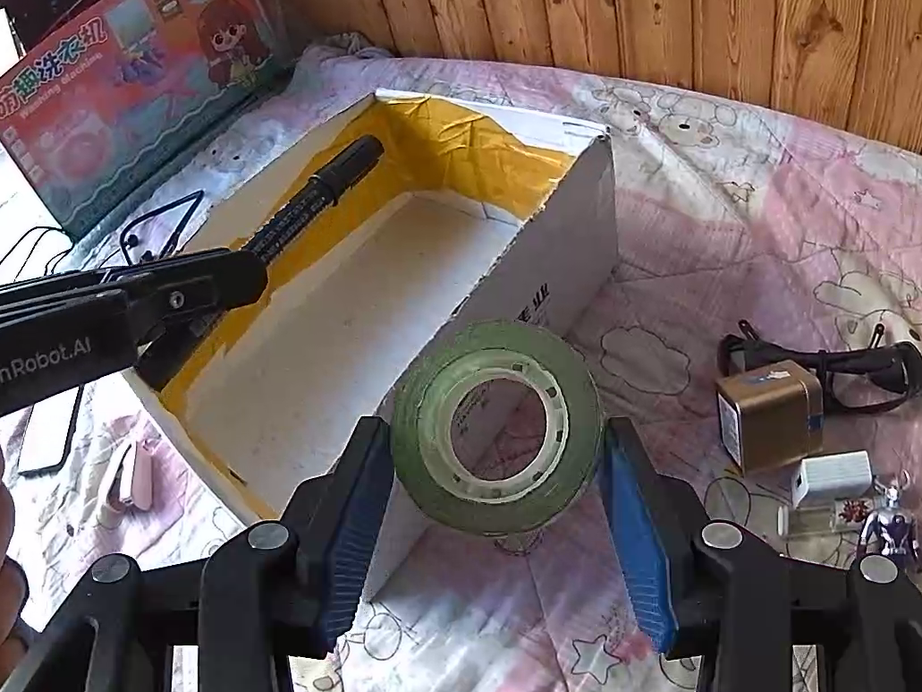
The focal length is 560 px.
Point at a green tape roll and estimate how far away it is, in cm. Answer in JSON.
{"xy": [511, 350], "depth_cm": 12.1}
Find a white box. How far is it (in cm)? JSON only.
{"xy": [481, 212], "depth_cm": 48.6}
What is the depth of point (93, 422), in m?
0.408
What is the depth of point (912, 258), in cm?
36.7
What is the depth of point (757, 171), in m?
0.463
